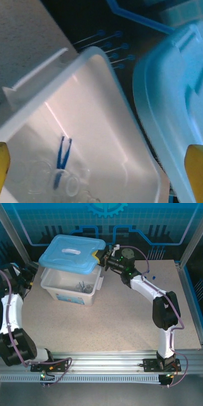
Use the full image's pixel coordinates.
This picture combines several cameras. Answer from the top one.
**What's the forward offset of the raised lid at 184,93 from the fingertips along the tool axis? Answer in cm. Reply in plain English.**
Moving straight along its axis, the tool tip reaches the level of the raised lid at 184,93 after 7.2 centimetres.

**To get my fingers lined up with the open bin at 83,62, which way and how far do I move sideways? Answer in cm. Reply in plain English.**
Laterally, the open bin at 83,62 lies away from the gripper tips by 1.8 centimetres left.

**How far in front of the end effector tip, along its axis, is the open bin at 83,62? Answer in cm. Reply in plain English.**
Ignoring sideways offset, the open bin at 83,62 is ahead of the fingertips along the tool axis by 18.0 centimetres.

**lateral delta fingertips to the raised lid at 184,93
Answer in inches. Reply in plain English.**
Centering the tool tip on the raised lid at 184,93 calls for a sideways translation of 2.8 inches right.

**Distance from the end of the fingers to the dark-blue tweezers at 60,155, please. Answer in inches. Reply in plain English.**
Distance from the claw tips to the dark-blue tweezers at 60,155 is estimated at 14.1 inches.

